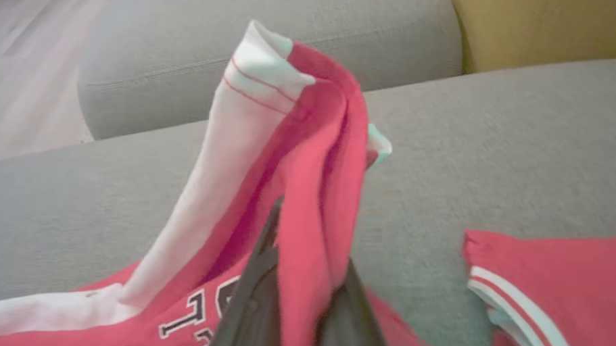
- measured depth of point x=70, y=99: 108.1 centimetres
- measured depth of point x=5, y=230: 25.0 centimetres
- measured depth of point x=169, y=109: 46.5 centimetres
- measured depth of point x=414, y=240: 19.2 centimetres
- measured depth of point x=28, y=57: 133.6 centimetres
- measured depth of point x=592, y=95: 25.3 centimetres
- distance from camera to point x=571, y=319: 12.7 centimetres
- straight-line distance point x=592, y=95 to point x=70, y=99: 132.2 centimetres
